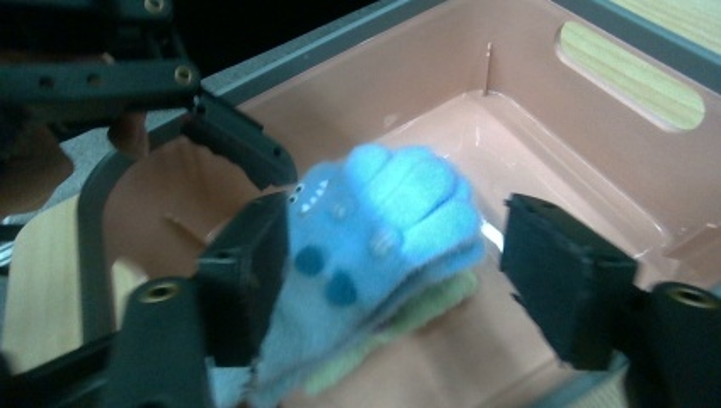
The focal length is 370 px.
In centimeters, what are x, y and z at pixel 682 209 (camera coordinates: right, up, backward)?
(16.0, -0.3, -18.2)

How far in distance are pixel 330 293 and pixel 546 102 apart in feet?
0.604

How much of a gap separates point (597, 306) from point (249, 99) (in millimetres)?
189

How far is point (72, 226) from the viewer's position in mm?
291

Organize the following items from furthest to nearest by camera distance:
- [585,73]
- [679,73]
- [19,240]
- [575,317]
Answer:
[19,240] → [585,73] → [679,73] → [575,317]

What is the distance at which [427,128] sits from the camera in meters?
0.266

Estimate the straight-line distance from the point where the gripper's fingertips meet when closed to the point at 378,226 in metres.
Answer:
0.044

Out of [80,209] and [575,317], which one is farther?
[80,209]

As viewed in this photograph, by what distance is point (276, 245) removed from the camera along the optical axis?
9.0 cm

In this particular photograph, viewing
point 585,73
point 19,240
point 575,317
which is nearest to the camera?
point 575,317

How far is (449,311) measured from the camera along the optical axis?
19.7 centimetres

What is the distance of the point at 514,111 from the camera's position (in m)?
0.257

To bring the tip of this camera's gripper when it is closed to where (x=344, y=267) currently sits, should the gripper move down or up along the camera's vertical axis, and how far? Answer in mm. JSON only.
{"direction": "down", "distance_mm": 19}

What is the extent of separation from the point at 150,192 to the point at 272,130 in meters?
0.078

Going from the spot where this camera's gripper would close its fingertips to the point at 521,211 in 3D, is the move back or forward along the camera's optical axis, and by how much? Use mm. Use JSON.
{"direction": "back", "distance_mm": 20}

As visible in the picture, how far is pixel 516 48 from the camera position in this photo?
231 mm

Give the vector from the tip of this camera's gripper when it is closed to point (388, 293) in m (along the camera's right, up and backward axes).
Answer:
(0.002, -0.029, -0.034)

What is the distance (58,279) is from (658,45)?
38.3 cm

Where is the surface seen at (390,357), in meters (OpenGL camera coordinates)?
(0.016, -0.080, -0.191)

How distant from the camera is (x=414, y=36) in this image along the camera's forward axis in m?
0.220

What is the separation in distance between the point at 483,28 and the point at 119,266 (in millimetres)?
246

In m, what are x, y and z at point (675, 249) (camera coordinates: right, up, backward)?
(0.161, -0.023, -0.187)

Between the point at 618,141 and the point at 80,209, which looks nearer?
the point at 80,209

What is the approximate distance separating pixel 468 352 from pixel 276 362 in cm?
10.0

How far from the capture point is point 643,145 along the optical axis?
18.5cm

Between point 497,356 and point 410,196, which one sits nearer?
point 410,196

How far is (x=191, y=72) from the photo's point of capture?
114 millimetres
